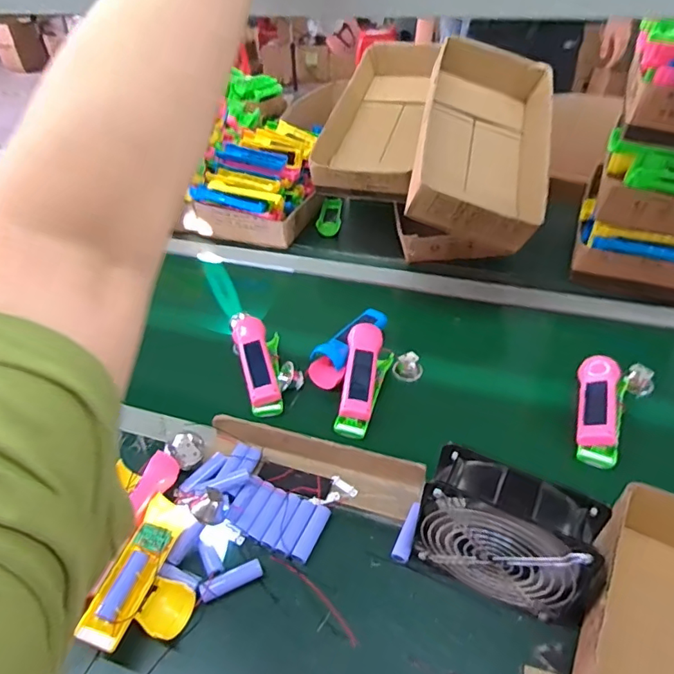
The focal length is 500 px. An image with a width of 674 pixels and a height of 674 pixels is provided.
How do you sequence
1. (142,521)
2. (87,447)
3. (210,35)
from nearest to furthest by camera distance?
1. (87,447)
2. (210,35)
3. (142,521)

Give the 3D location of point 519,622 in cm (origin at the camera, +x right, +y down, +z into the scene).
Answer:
(17.9, 28.1, 48.8)

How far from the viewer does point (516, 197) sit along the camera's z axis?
97.2 cm

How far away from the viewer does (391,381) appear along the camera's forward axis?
114.7 centimetres

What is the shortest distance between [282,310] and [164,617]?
579 mm

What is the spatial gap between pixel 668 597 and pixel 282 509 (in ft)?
1.372

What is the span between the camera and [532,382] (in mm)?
1082

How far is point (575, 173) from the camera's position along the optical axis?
3.779ft

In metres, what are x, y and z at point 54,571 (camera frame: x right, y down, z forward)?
(-0.097, 0.080, 0.165)

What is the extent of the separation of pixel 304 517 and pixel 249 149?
852 mm

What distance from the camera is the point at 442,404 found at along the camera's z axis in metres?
1.144

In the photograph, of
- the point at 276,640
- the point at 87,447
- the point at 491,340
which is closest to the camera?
the point at 87,447

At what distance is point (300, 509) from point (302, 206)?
0.710m

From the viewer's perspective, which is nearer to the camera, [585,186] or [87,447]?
[87,447]

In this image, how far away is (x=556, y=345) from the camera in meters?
1.044

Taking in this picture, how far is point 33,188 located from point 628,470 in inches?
42.63

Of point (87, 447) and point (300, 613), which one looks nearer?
point (87, 447)

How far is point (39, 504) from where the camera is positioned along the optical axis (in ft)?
0.520

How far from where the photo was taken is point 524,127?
3.454 feet

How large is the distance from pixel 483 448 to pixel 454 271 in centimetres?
42.2

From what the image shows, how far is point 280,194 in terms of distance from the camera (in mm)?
1058

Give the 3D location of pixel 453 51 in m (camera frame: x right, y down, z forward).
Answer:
(0.227, -0.560, 1.011)

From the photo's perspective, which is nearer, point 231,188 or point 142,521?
point 142,521
